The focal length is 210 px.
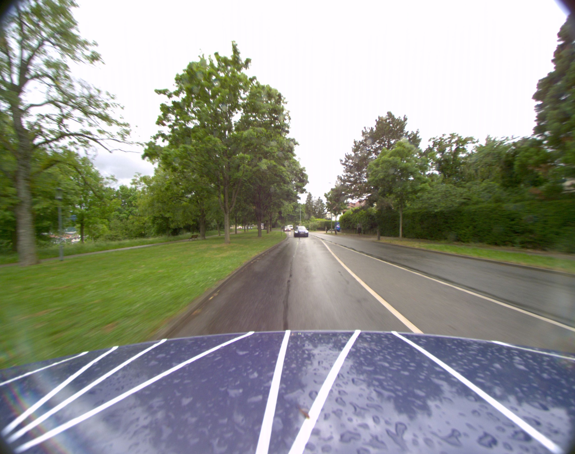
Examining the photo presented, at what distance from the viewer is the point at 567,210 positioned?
7.71 m

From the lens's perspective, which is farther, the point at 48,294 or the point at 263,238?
the point at 263,238

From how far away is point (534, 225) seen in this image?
886cm

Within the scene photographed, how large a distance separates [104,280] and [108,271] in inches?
62.6

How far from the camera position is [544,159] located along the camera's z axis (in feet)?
26.8

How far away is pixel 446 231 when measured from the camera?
13617mm

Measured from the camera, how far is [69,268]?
27.1ft

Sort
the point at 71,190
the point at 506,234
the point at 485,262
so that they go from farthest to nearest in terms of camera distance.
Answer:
the point at 71,190, the point at 506,234, the point at 485,262

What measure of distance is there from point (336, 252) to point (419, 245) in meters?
5.96

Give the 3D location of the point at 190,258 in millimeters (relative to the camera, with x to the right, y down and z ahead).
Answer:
(-4626, 1500, 9924)

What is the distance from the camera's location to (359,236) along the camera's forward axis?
24.9m

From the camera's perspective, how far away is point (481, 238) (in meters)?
11.4

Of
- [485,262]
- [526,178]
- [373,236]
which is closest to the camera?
[485,262]

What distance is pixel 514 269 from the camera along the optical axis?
650 cm

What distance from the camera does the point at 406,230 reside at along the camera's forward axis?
57.6 ft

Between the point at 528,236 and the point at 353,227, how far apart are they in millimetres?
22730

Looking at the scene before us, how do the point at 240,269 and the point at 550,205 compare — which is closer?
the point at 240,269

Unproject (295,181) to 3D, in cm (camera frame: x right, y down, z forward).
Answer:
(91, -488, 2225)

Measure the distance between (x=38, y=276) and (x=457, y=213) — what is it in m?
19.9

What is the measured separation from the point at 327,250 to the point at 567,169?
10.7m

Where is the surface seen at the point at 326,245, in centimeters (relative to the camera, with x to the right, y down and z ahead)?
(291, 142, 1543)

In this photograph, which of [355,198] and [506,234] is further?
[355,198]

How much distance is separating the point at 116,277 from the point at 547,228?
52.6 feet
